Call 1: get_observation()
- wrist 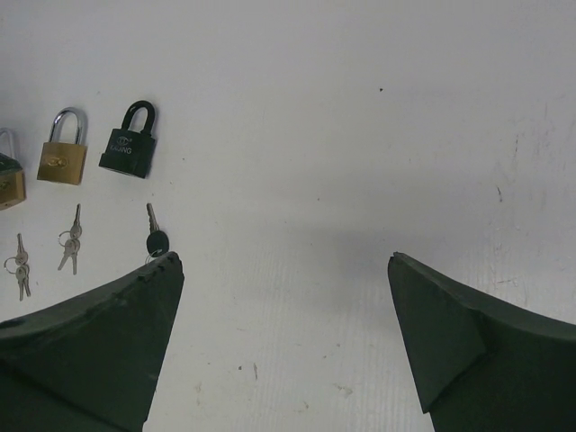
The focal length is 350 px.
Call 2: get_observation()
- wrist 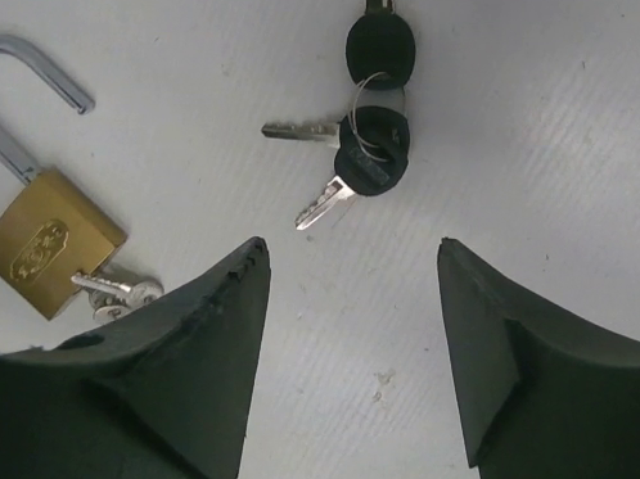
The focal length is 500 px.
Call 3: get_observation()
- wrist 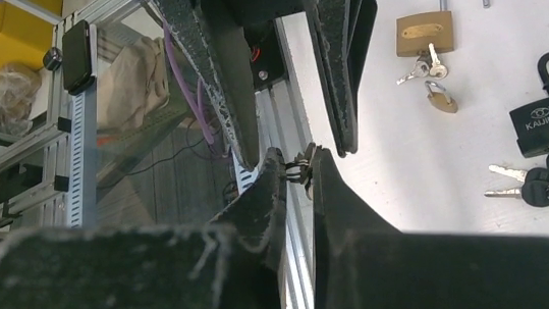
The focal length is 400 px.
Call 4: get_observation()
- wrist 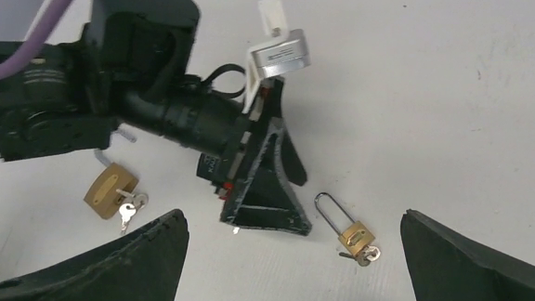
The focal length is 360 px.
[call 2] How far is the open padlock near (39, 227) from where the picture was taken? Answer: 238 mm
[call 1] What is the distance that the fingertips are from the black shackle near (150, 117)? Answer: 322 mm
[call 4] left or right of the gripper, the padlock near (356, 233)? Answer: right
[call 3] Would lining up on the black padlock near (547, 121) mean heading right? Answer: yes
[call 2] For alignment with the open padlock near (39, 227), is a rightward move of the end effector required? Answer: no
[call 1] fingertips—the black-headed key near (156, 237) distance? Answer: 274 mm
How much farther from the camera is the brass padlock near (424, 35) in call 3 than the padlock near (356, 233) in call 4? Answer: 99 mm
